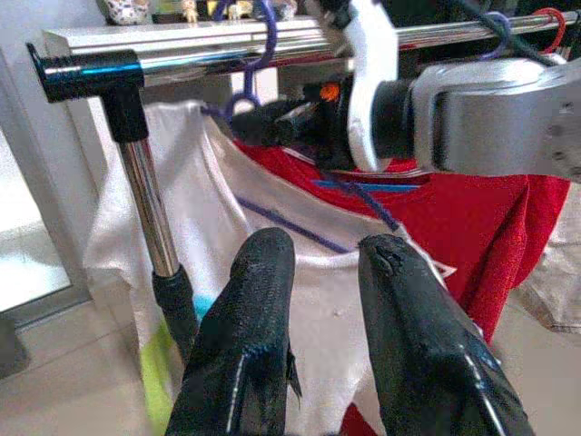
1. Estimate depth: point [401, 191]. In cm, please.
about 43.3 cm
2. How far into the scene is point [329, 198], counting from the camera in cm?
about 44.2 cm
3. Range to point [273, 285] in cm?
about 7.1 cm
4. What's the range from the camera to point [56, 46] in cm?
about 77.8 cm
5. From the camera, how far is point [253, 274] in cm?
about 7.4 cm
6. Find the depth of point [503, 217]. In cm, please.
about 43.2 cm
